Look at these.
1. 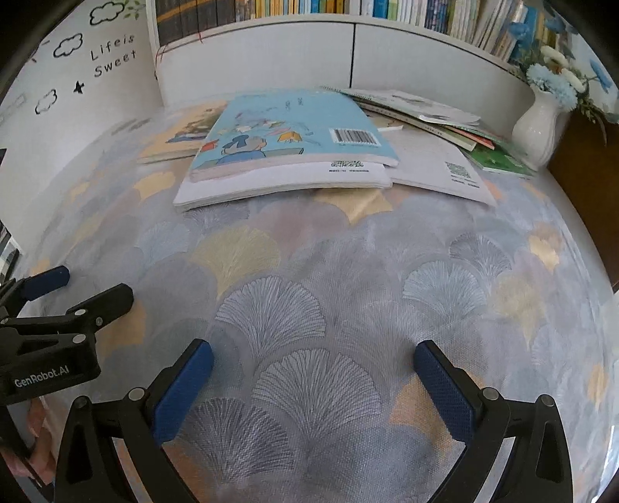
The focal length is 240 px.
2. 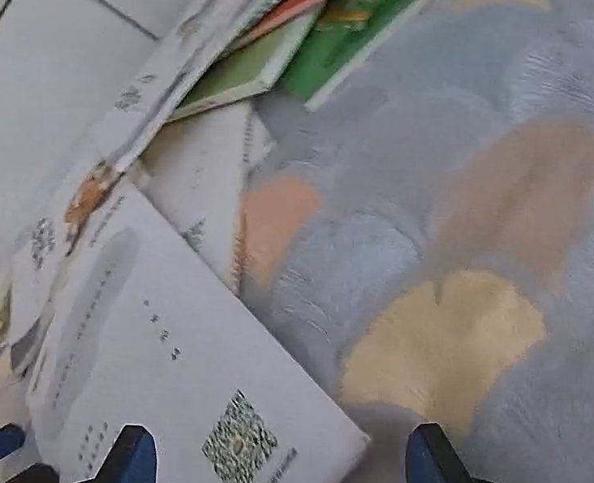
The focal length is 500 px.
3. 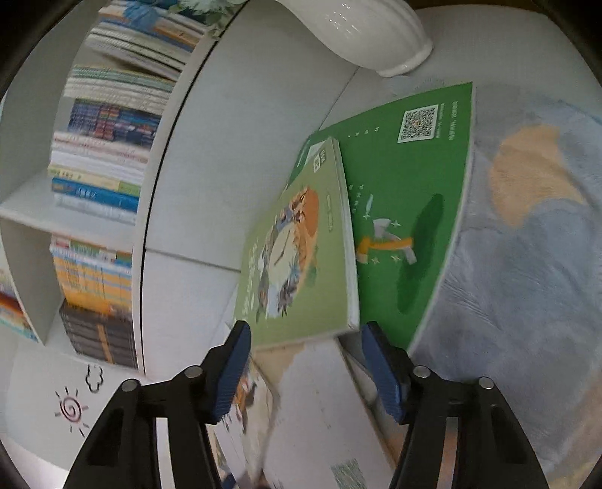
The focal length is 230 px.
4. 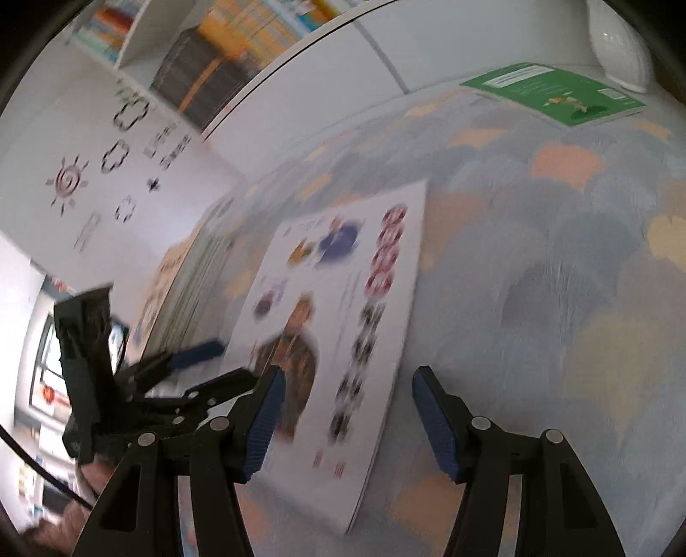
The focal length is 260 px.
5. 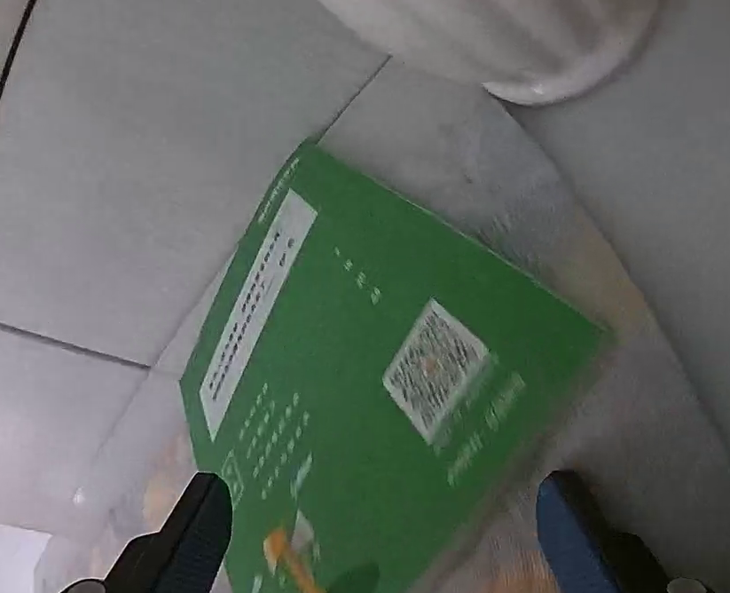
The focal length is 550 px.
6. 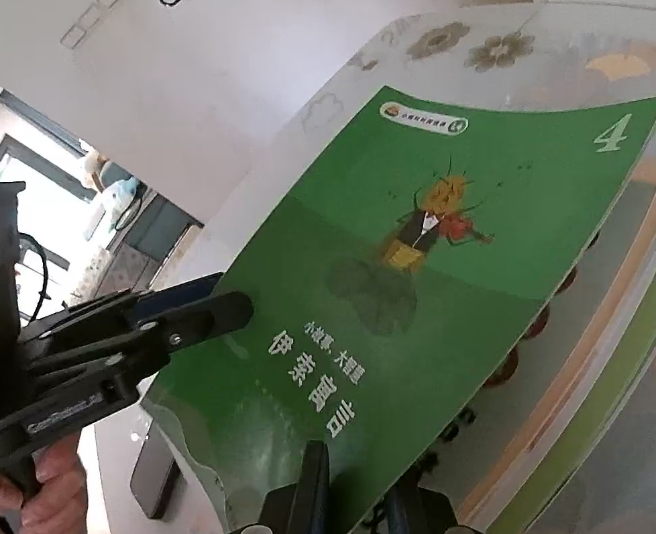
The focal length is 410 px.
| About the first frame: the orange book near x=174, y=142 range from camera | 22.8 cm. |
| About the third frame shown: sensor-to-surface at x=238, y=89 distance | 21.0 cm. |
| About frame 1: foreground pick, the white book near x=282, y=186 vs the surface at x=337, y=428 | The surface at x=337, y=428. |
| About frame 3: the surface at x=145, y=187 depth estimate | 24.9 cm. |
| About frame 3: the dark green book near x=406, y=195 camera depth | 11.9 cm. |
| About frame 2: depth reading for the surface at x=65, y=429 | 22.7 cm. |
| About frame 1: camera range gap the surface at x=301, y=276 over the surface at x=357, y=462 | 5.1 cm. |
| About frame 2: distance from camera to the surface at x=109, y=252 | 25.7 cm. |
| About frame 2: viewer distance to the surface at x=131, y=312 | 21.6 cm. |
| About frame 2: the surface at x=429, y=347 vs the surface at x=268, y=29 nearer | The surface at x=429, y=347. |
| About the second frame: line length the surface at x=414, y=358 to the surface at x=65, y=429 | 19.6 cm. |
